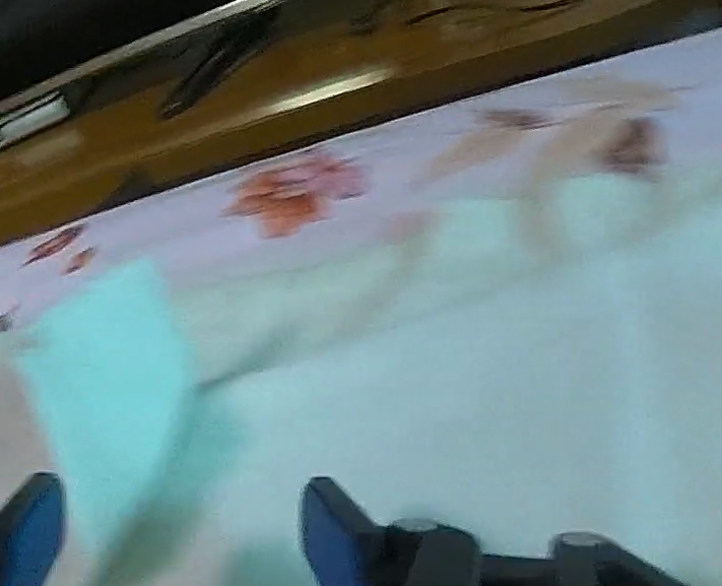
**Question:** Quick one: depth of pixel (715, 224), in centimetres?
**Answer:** About 24.5cm.

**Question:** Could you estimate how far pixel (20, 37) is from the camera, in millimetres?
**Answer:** About 811mm.

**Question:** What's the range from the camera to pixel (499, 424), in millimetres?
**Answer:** About 212mm.

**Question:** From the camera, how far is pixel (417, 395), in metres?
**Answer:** About 0.231m.

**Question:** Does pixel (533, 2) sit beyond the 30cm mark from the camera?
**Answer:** Yes.

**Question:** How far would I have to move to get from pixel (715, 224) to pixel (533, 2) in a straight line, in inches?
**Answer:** About 20.1in.

